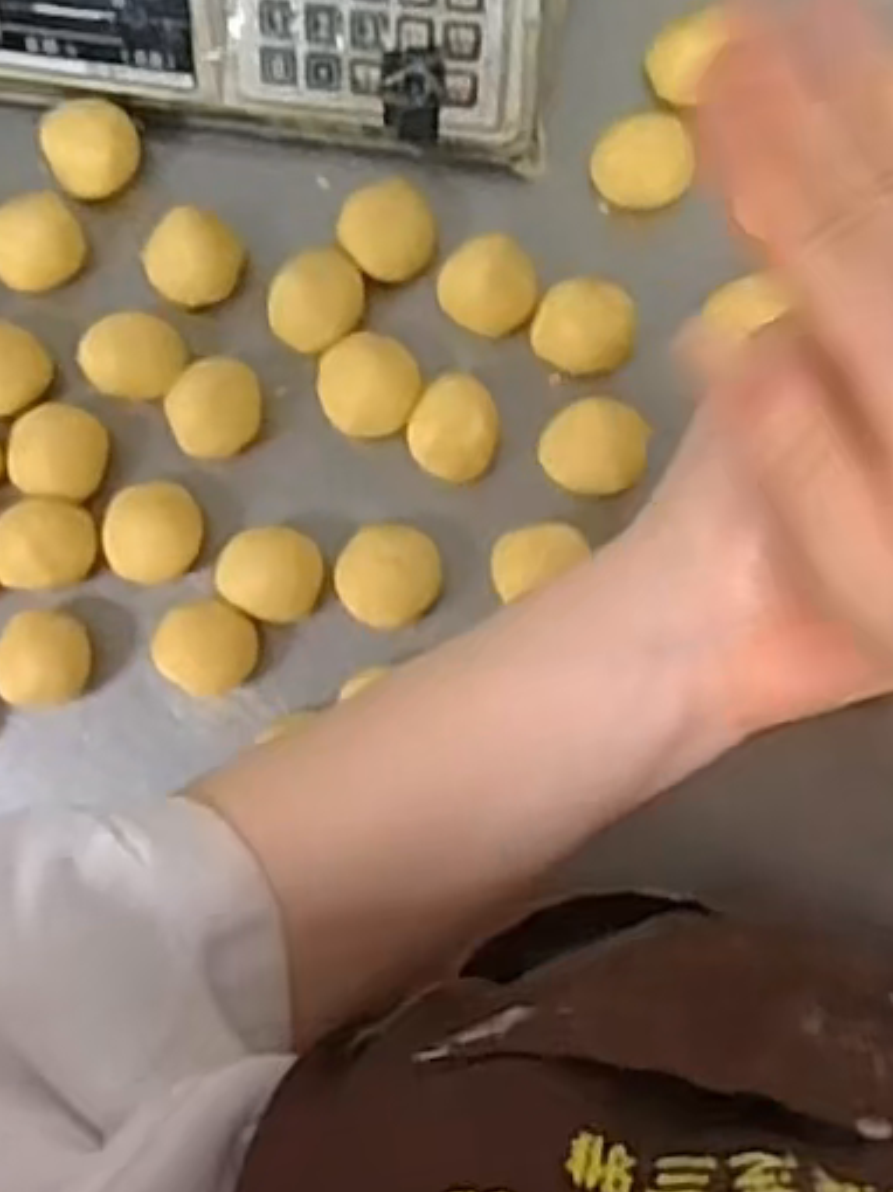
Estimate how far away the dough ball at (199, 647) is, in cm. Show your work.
Endpoints: (151, 647), (261, 647)
Physical size ≈ 4.8 cm
Size in the image = 261 - 151 = 110 px
Focal length ≈ 1350 px
Distance from the camera = focal length × physical size / size in the image = 1350 × 4.8 / 110 = 58.9 cm
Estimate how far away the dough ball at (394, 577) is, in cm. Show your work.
Endpoints: (332, 577), (443, 577)
Physical size ≈ 4.8 cm
Size in the image = 443 - 332 = 111 px
Distance from the camera = focal length × physical size / size in the image = 1350 × 4.8 / 111 = 58.4 cm
